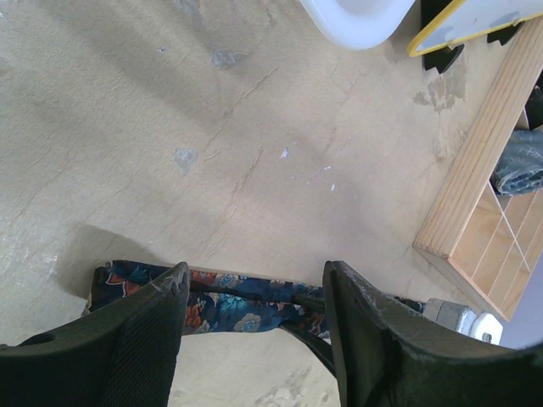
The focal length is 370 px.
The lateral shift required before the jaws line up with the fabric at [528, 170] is 0.314 metres right.
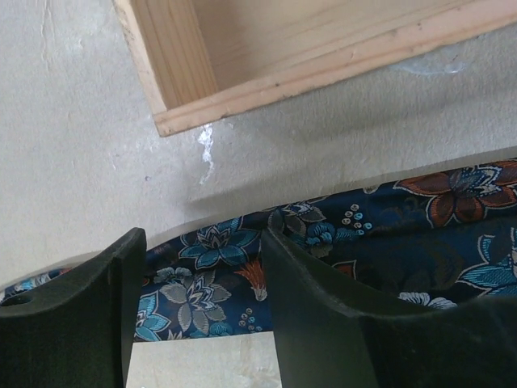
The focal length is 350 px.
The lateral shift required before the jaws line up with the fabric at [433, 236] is 0.080 metres right.
